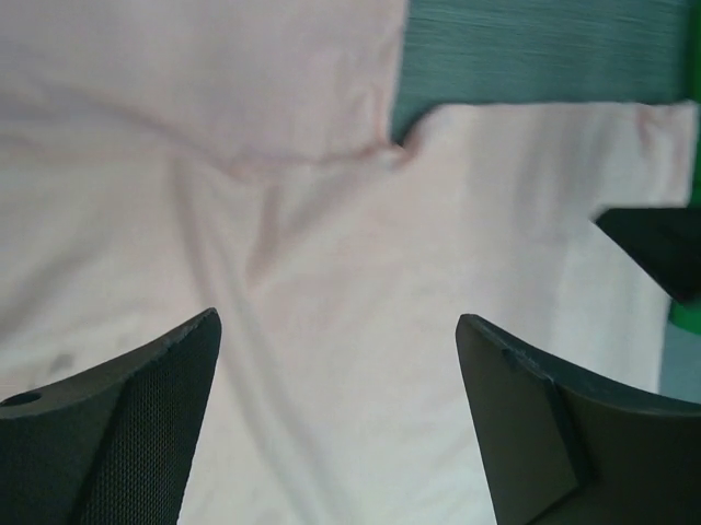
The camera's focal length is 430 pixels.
- The spot at pixel (93,245) — depth? No need to be exact.
- Around 9 inches
- Say whether the spot at pixel (271,471) is located less than 20 inches from the camera that shot this. Answer yes or no.
- Yes
- What's the camera's distance to the spot at pixel (236,141)? No need to be exact.
- Around 9 inches
- how far away is the spot at pixel (23,241) from the spot at pixel (13,182)
No need to be exact.
- Around 1 inch
- Give an estimate of the distance between the spot at pixel (570,237) and the spot at pixel (236,141). No need to be exact.
- Around 12 inches
